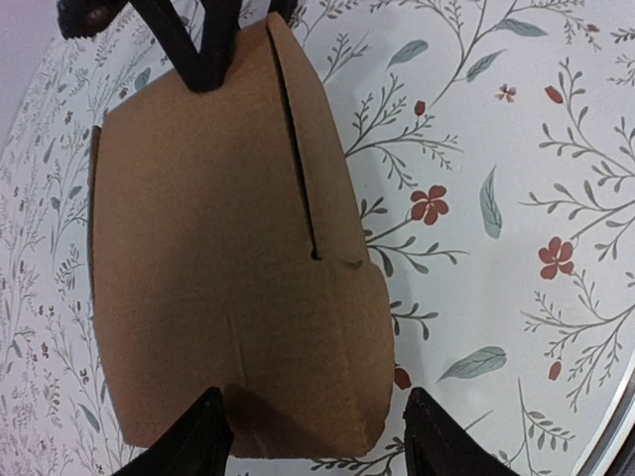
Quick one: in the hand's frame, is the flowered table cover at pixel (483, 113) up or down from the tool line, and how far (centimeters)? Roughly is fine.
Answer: 8 cm up
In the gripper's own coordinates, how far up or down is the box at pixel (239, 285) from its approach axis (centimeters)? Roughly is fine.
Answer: 3 cm up
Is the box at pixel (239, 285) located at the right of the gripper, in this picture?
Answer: Nope
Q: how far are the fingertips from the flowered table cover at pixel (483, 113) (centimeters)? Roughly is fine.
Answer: 14 cm
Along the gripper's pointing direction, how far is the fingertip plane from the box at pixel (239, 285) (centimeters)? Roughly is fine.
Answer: 2 cm
